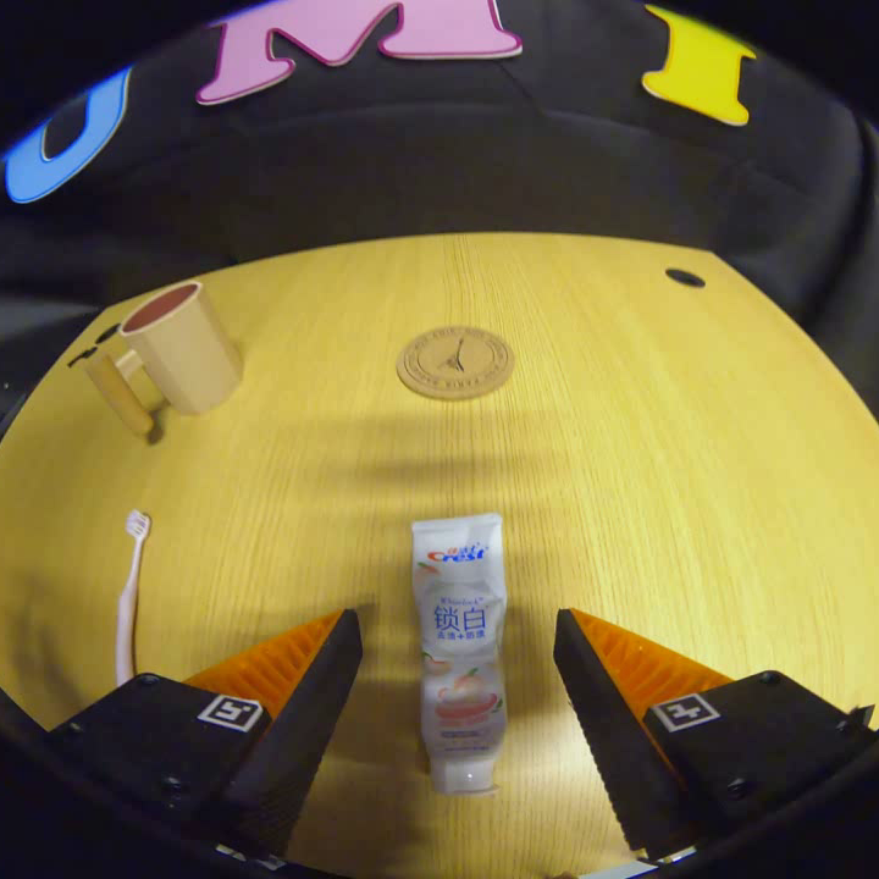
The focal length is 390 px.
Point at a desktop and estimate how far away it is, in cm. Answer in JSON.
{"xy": [711, 488], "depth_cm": 22.2}
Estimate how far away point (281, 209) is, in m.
0.406
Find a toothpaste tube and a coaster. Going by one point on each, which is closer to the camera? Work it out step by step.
Toothpaste tube: at (460, 647), depth ≈ 15.1 cm
Coaster: at (455, 363), depth ≈ 30.9 cm
Comparison: 15.1 < 30.9
Answer: toothpaste tube
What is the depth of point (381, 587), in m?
0.194
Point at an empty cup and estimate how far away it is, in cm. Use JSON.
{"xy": [183, 348], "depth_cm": 23.6}
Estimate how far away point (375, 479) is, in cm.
24.0
